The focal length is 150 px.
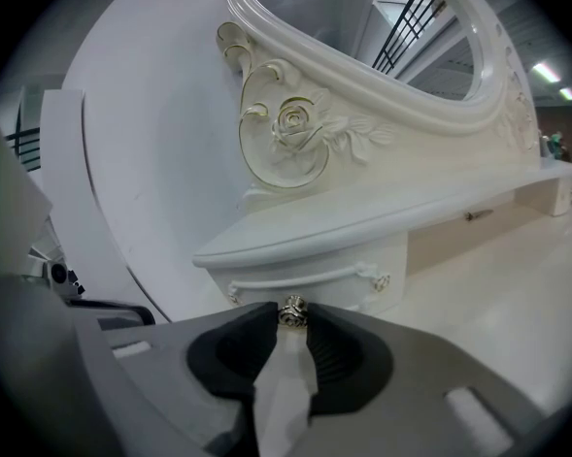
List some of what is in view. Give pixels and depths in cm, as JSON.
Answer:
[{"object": "small metal knob", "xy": [292, 310], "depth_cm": 10.1}, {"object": "drawer", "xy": [308, 278], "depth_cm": 10.3}]

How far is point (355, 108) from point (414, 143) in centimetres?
9.2

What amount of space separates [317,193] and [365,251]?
0.412 ft

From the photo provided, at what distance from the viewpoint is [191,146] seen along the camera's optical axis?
9.62 inches

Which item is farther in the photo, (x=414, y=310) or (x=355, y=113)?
(x=355, y=113)

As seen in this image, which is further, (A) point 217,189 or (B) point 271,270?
(A) point 217,189

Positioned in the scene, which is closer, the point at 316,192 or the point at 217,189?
the point at 316,192

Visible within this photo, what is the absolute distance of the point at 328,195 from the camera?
174 mm

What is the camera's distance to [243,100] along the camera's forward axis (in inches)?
6.53

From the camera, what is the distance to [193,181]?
0.27 meters

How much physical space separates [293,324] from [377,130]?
236mm

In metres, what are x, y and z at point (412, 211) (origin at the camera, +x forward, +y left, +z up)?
(0.068, -0.073, 0.011)

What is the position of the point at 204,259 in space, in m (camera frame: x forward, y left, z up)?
(0.126, 0.076, -0.029)

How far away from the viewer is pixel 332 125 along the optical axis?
159 millimetres

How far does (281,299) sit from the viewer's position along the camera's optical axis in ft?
0.37

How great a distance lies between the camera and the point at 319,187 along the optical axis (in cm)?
19.6

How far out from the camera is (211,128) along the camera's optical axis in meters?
0.23

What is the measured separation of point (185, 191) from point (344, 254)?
1.111 feet
